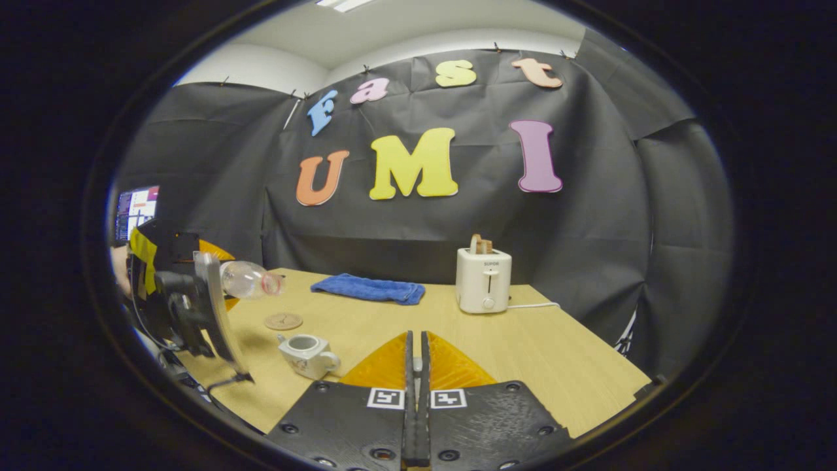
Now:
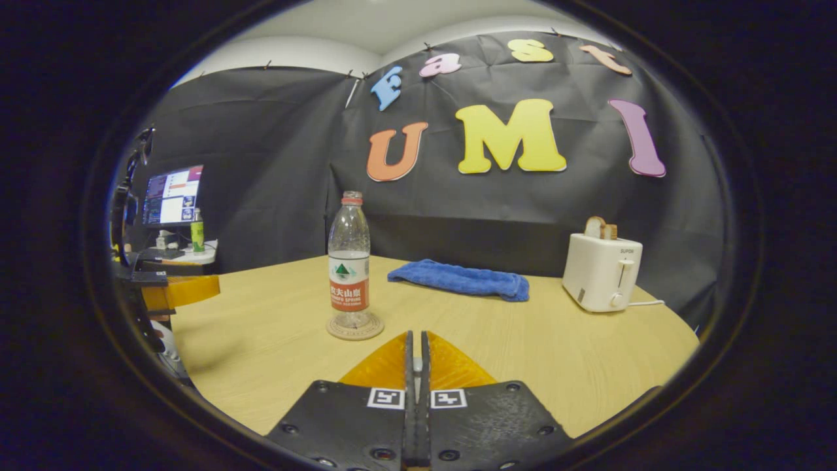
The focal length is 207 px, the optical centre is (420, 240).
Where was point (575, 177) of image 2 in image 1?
[465, 199]
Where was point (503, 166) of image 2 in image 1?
[405, 193]
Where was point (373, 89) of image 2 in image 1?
[309, 112]
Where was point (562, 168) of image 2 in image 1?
[453, 192]
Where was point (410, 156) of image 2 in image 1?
[332, 183]
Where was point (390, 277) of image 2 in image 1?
[312, 289]
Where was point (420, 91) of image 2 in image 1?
[347, 118]
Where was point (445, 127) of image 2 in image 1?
[362, 156]
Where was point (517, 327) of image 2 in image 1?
[399, 324]
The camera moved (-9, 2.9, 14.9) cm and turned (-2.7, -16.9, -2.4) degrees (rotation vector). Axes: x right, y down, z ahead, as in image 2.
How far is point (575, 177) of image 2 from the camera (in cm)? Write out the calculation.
Match in image 1: (465, 199)
Lens distortion: too large to triangulate
Depth by eye ≈ 43.3 cm
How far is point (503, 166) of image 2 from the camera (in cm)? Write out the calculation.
Match in image 1: (405, 193)
Lens distortion: too large to triangulate
Depth by eye ≈ 57.0 cm
